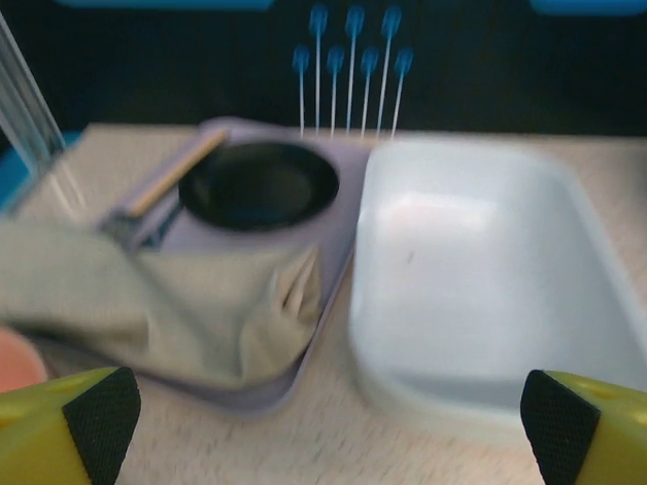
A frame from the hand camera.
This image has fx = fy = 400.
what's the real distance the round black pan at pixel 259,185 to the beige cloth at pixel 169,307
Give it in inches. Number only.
6.5
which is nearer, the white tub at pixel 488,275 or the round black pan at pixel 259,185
white tub
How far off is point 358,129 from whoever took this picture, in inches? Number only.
19.1
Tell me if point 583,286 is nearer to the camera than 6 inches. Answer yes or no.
No
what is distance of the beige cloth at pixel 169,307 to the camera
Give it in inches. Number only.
10.1
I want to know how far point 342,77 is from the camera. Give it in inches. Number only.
17.5
